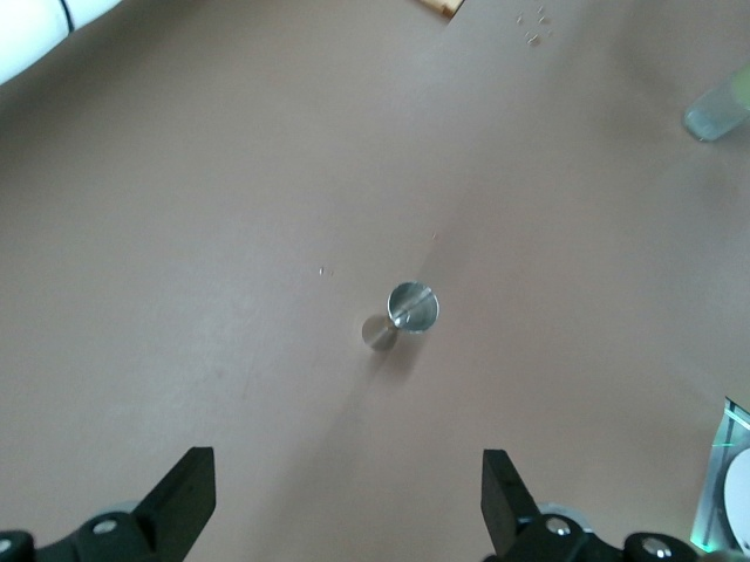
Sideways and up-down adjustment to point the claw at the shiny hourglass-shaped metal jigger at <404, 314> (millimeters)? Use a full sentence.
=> To point right at the shiny hourglass-shaped metal jigger at <404, 314>, I need to shift 33 mm to the right and 16 mm up.
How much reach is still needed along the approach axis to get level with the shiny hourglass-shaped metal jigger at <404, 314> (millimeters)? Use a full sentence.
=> Moving straight along its axis, the tool tip reaches the level of the shiny hourglass-shaped metal jigger at <404, 314> after 243 mm.
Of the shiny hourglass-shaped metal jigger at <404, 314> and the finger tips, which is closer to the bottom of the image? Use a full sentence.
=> The finger tips are closer to the bottom edge than the shiny hourglass-shaped metal jigger at <404, 314>.
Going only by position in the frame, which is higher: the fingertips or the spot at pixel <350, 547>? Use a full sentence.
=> The fingertips are higher in the frame.
